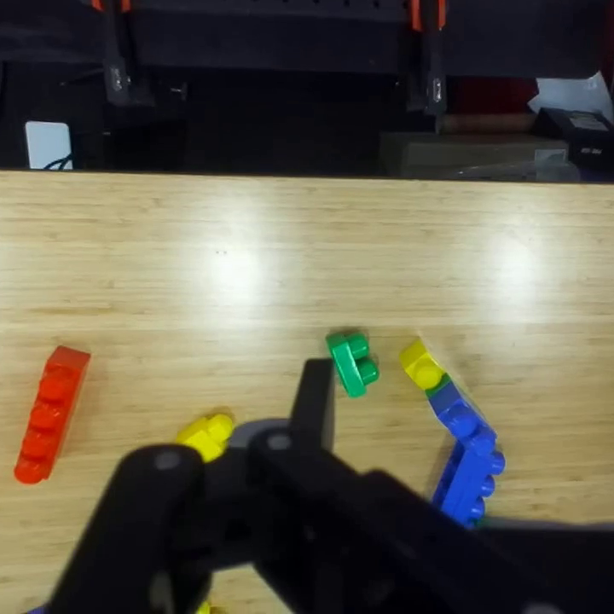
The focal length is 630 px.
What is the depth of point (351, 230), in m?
0.624
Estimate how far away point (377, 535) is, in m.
0.084
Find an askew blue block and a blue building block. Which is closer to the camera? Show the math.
Askew blue block: pixel (466, 487), depth ≈ 71.7 cm
Blue building block: pixel (454, 410), depth ≈ 60.3 cm
Comparison: 60.3 < 71.7
Closer to the camera: blue building block
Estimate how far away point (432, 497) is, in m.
0.757
